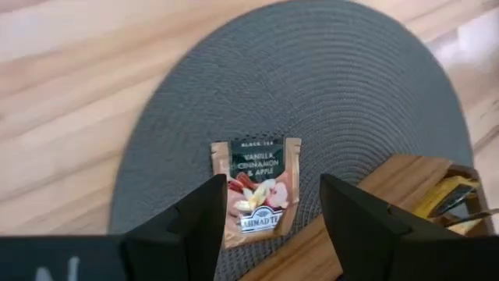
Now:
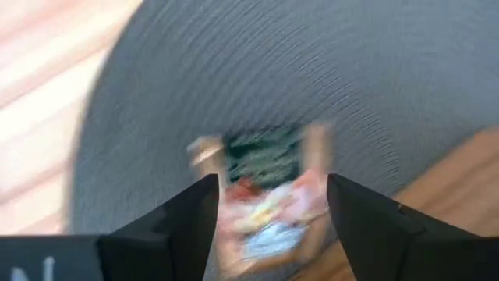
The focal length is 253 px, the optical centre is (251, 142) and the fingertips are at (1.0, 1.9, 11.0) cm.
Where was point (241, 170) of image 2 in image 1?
[240, 167]
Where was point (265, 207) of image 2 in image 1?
[255, 195]
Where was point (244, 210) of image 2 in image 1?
[241, 197]
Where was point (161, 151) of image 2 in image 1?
[188, 150]
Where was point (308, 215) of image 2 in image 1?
[285, 203]
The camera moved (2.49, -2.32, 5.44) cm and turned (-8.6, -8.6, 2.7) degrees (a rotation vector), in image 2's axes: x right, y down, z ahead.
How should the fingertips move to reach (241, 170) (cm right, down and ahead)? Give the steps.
Match in image 1: (240, 167)
Lens distortion: small
With the camera's turn undone = (240, 167) rotated by (8.6, 8.6, -2.7) degrees = (278, 128)
Parallax in y = 128 - 170 = -42 px
Pixels from centre = 128 - 142 = -14 px
Depth = (focal length * move down - pixels from centre * move ahead) / parallax = (253 * (-2.32) - (-14) * 5.44) / (-42) = (-586.96 - (-76.16)) / (-42) = -510.8 / (-42) = 12.2 cm
Right of the camera = (x - centre x) * depth / focal length = (241 - 251) * 12.2 / 253 = -0.5 cm
Down from the camera = (y - centre y) * depth / focal length = (170 - 142) * 12.2 / 253 = 1.4 cm
Offset = (right, down, depth) - fingertips = (-0.5, 1.4, 12.2) - (1.0, 1.9, 11.0) = (-1.5, -0.5, 1.2) cm
Between the fingers? maybe
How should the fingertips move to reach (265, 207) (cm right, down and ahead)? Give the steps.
Match in image 1: (255, 195)
Lens distortion: small
With the camera's turn undone = (255, 195) rotated by (8.6, 8.6, -2.7) degrees = (295, 156)
Parallax in y = 156 - 207 = -51 px
Pixels from centre = 156 - 142 = 14 px
Depth = (focal length * move down - pixels from centre * move ahead) / parallax = (253 * (-2.32) - 14 * 5.44) / (-51) = (-586.96 - 76.16) / (-51) = -663.12 / (-51) = 13.0 cm
Right of the camera = (x - centre x) * depth / focal length = (265 - 251) * 13.0 / 253 = 0.7 cm
Down from the camera = (y - centre y) * depth / focal length = (207 - 142) * 13.0 / 253 = 3.3 cm
Offset = (right, down, depth) - fingertips = (0.7, 3.3, 13.0) - (1.0, 1.9, 11.0) = (-0.3, 1.4, 2.0) cm
Between the fingers? no
